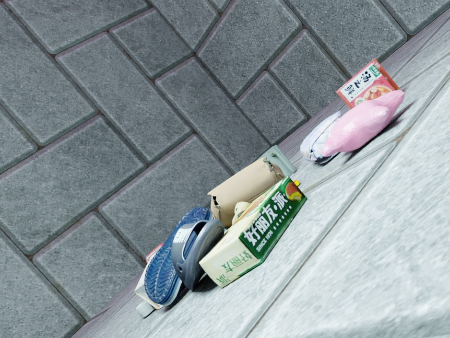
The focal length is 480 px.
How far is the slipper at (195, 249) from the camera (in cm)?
94.0
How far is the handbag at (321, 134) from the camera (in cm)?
120.7
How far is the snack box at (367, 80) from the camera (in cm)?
115.8
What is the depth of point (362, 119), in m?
0.942
